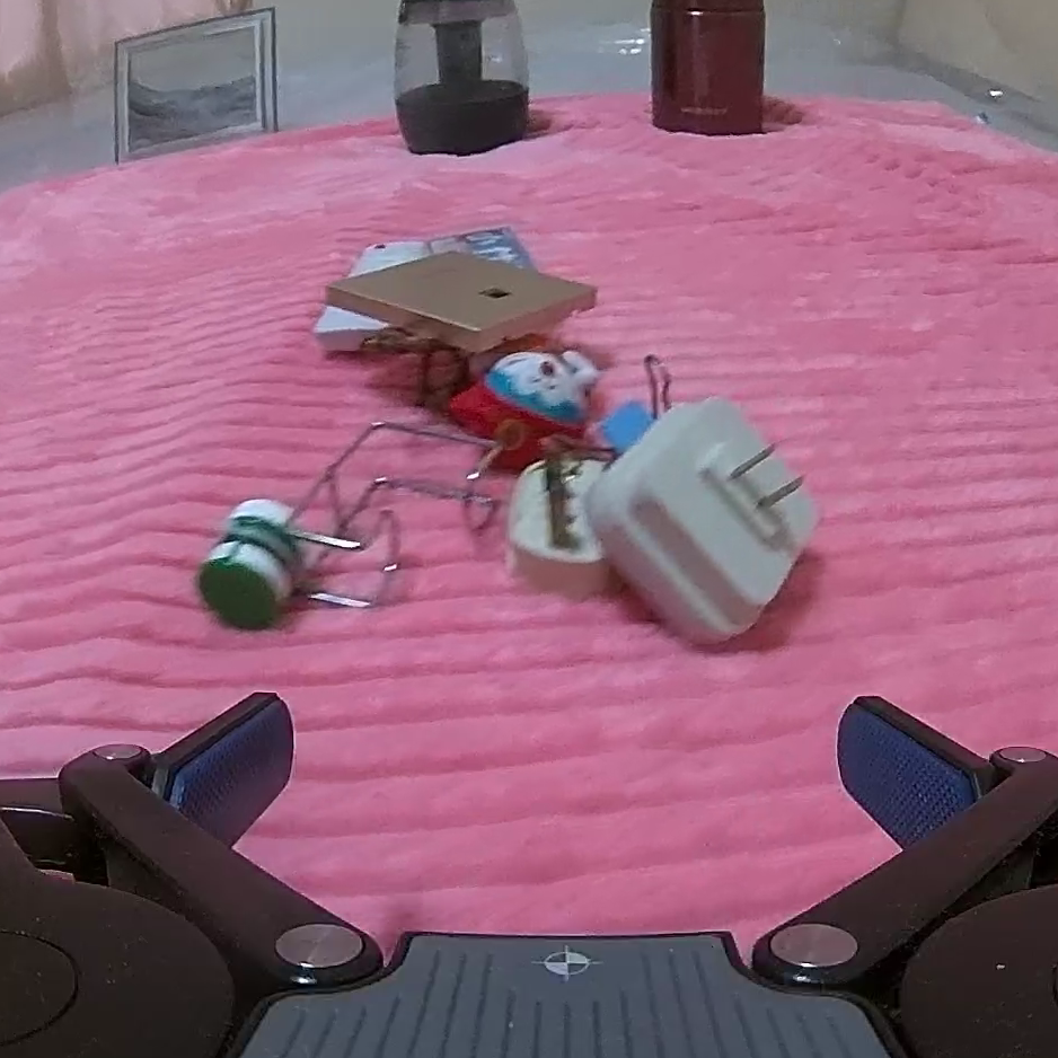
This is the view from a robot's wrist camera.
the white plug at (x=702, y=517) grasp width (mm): 62
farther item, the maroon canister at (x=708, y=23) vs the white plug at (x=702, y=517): maroon canister
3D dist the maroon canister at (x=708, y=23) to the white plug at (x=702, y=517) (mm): 643
